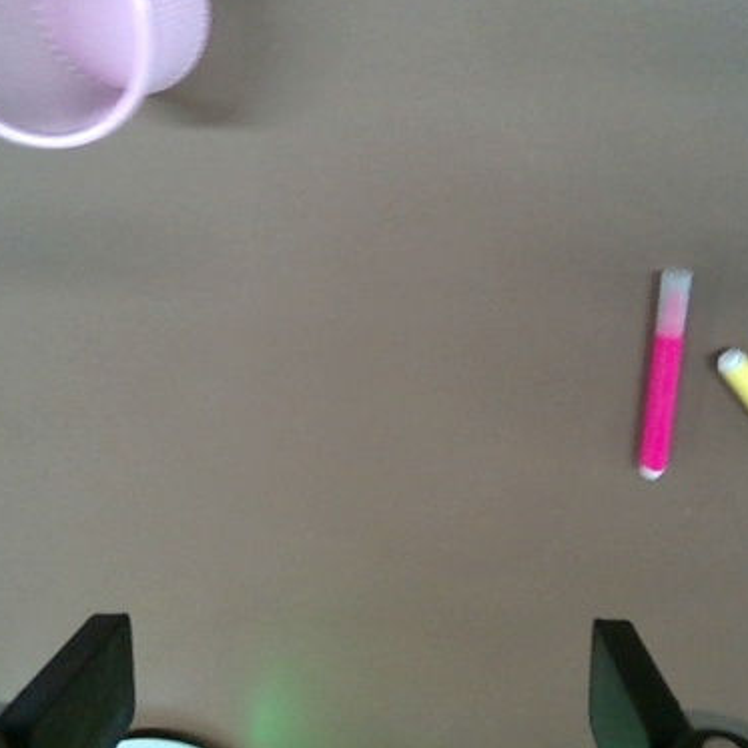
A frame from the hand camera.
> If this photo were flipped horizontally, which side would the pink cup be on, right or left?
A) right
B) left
A)
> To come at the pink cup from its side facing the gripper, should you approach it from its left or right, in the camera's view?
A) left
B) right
B)
